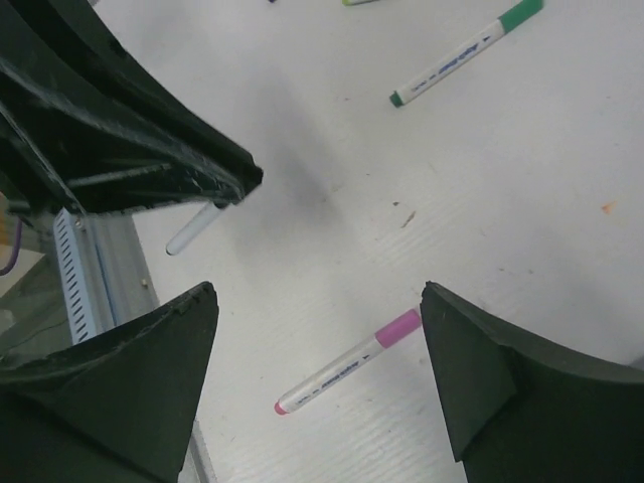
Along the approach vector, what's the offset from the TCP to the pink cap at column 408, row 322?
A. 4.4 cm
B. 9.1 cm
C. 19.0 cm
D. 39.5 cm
A
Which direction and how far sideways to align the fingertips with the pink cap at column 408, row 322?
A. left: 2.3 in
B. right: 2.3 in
B
